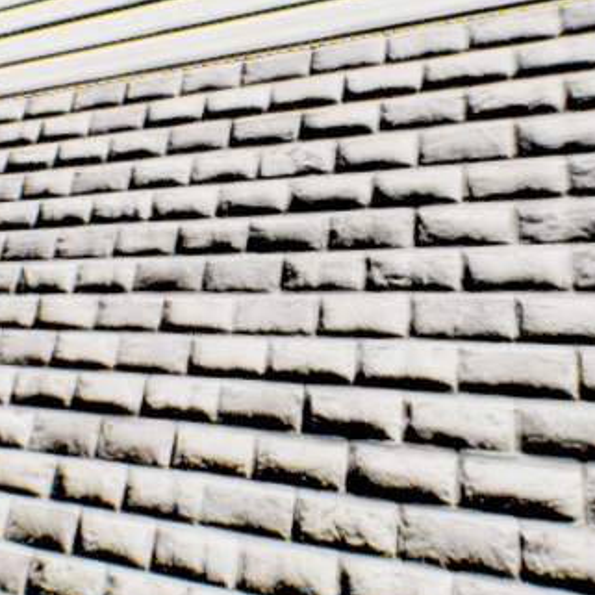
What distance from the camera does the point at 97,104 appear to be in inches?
87.4

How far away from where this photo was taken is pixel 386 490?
1.41 metres

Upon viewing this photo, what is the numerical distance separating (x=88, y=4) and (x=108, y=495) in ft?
6.30

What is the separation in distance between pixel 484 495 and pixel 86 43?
2182 millimetres

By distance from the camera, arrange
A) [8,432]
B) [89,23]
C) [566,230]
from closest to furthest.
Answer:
[566,230], [8,432], [89,23]

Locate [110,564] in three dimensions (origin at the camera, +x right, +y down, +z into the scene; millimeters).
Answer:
(-466, 661, 1697)

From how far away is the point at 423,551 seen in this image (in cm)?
135

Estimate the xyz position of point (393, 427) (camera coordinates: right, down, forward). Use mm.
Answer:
(231, 292, 1436)

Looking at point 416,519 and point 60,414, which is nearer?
point 416,519

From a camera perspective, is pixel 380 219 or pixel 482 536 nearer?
pixel 482 536

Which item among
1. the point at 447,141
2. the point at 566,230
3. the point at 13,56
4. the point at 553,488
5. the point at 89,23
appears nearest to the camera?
the point at 553,488

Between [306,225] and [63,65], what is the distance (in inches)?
55.4

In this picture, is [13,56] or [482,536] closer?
[482,536]

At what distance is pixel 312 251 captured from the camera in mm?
1647

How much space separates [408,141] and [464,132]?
0.51 feet

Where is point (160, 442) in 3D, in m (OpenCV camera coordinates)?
(-0.36, 0.37, 1.72)

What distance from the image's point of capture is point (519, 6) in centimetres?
153

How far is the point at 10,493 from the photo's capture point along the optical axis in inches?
75.2

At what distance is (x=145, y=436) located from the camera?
1.75m

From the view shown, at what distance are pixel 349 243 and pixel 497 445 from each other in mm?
617

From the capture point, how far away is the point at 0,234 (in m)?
2.26

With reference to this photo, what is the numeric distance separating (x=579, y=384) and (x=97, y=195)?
1.62 meters

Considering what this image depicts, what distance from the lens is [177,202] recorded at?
192 centimetres
